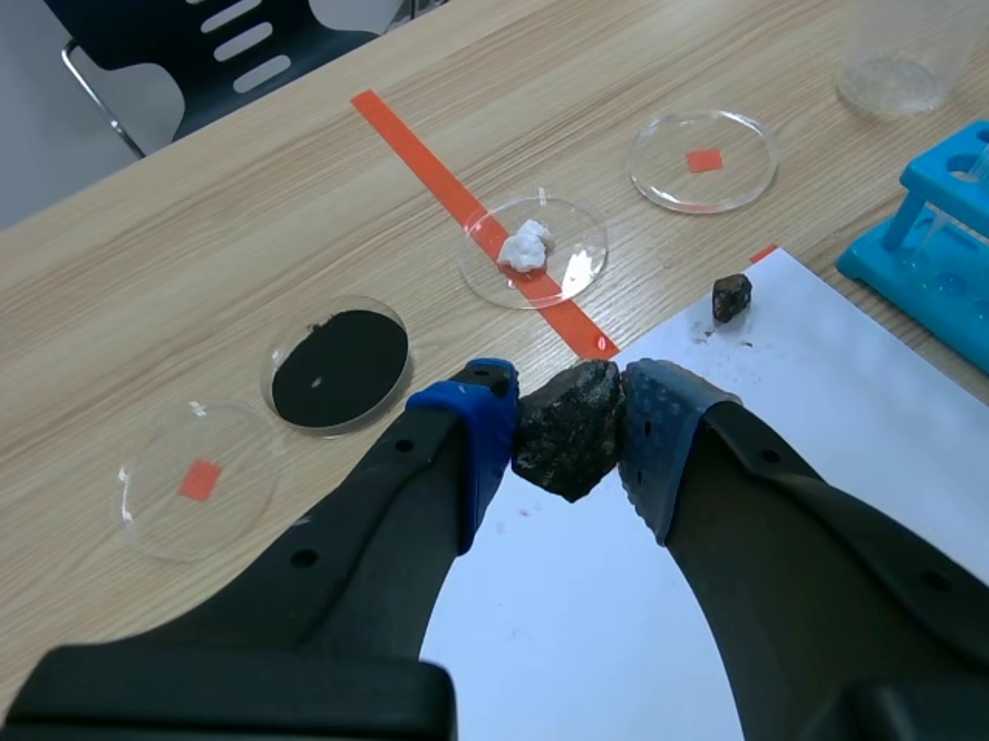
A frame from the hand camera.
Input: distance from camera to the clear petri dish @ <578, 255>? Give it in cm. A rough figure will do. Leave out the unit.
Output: 36
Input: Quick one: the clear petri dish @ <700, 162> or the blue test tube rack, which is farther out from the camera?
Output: clear petri dish
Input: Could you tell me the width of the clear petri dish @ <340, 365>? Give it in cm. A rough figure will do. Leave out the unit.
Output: 9
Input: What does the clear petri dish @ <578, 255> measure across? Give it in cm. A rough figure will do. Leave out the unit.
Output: 9
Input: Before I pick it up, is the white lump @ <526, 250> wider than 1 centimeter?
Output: yes
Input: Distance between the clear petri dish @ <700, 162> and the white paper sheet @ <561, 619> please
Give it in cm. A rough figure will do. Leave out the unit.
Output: 29
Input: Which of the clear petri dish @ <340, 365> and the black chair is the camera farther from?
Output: black chair
